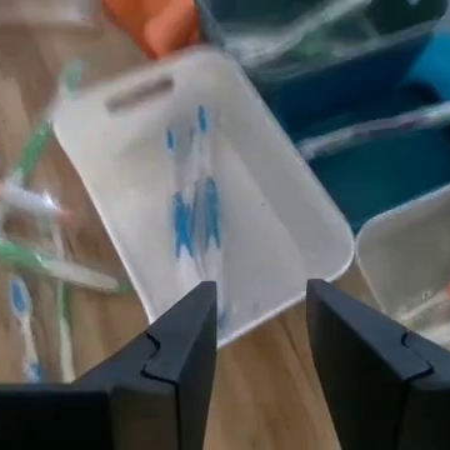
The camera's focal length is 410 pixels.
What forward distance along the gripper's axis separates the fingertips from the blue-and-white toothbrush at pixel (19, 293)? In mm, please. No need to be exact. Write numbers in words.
One hundred seventy-two millimetres.
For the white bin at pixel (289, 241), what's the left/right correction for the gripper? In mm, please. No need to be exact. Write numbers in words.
Right thirty-nine millimetres.
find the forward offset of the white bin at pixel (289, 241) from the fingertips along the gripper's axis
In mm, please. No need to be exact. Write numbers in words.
Two hundred fourteen millimetres.
